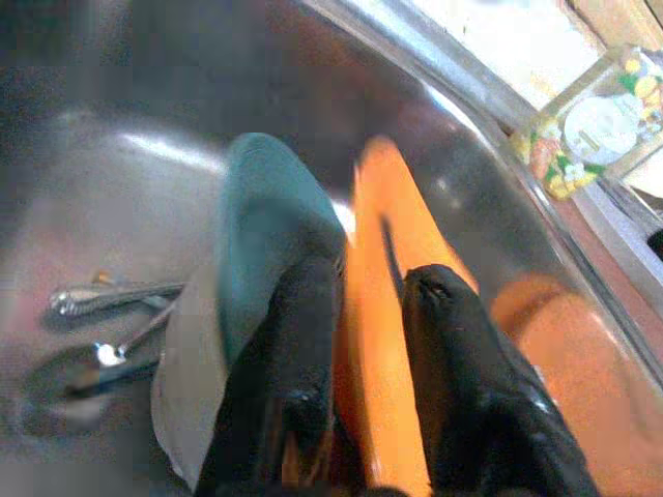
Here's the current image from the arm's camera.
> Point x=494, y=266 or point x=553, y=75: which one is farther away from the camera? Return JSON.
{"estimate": "point x=553, y=75"}
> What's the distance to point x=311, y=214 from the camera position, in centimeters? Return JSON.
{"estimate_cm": 19.6}
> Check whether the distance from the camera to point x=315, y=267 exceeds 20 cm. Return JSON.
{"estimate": false}
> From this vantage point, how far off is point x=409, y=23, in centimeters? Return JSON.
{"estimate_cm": 35.8}
